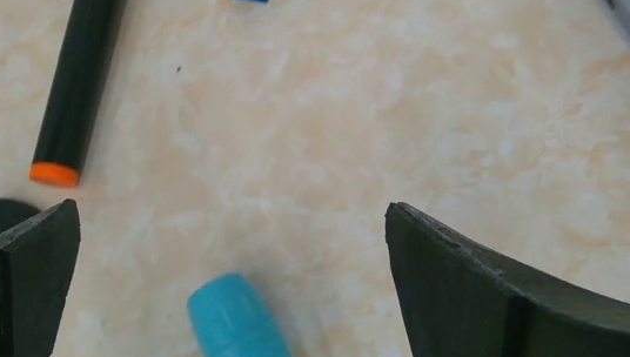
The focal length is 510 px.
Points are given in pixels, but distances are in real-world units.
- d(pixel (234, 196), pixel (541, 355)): 274 mm
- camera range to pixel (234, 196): 339 mm
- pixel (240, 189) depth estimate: 340 mm
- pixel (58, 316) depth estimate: 126 mm
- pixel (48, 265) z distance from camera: 118 mm
